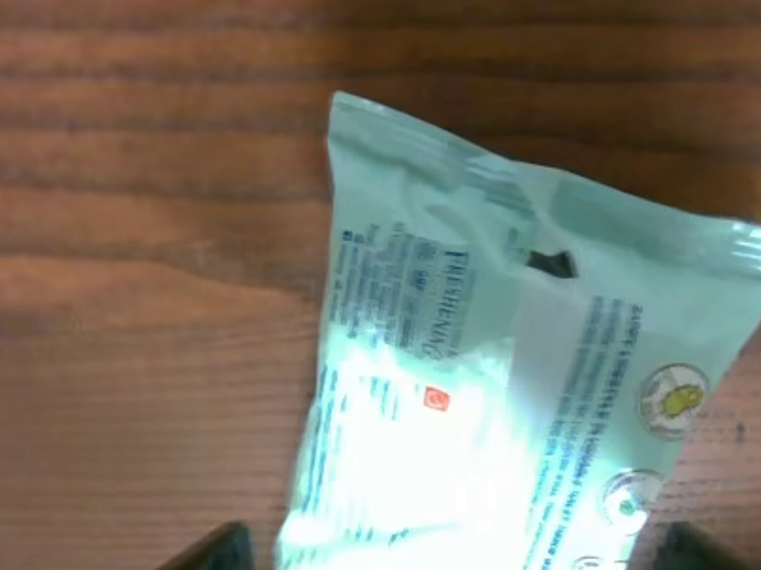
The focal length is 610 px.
Would the gripper have to move left or right to meet the green packet seen at (547,307)? Use a full sentence.
Aligning the TCP with the green packet seen at (547,307) requires a shift to the right.
As viewed from the wrist camera, by how much is the green packet seen at (547,307) above or below the gripper's line? Use a full sentence.
In the gripper's frame, the green packet seen at (547,307) sits relative to its pointing line, up or down, at 0.030 m up.
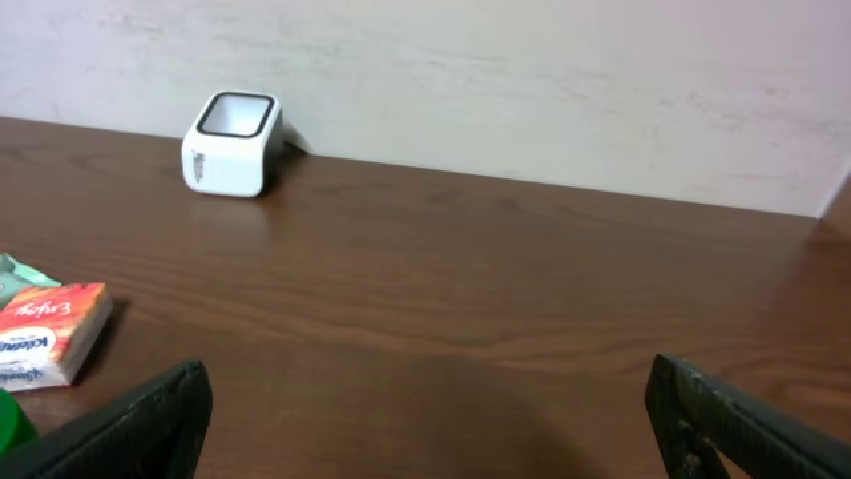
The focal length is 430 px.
Would the gripper have to move left or right to meet the red packet seen at (55,317)? Use a full sentence.
Aligning the TCP with the red packet seen at (55,317) requires a shift to the left.
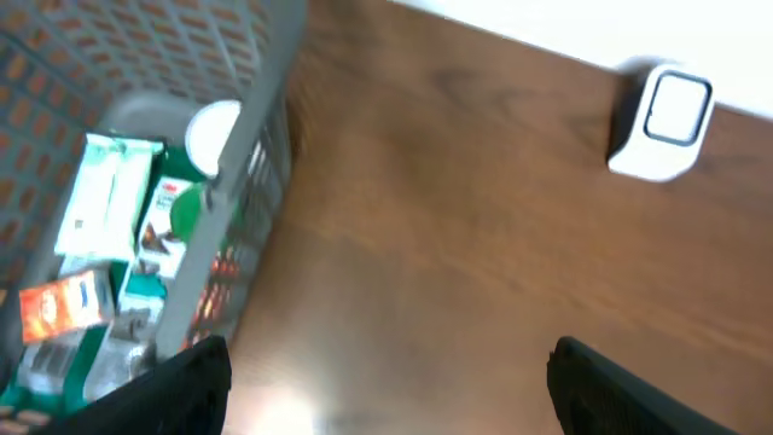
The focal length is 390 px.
Would the gripper have to move left or right to meet the orange box seen at (68,306)? Use a full sentence.
Aligning the TCP with the orange box seen at (68,306) requires a shift to the left.
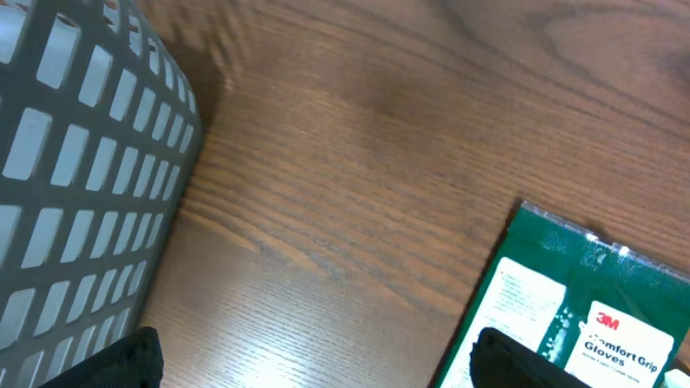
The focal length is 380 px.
Would the gripper have to move left or right to meet the grey slotted basket seen at (70,130)? Use a full sentence.
Aligning the TCP with the grey slotted basket seen at (70,130) requires a shift to the left.
